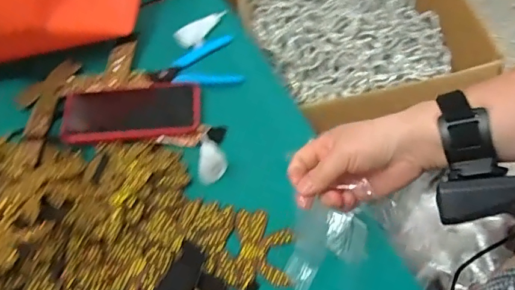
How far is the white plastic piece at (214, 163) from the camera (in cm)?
51.7
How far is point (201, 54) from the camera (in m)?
0.63
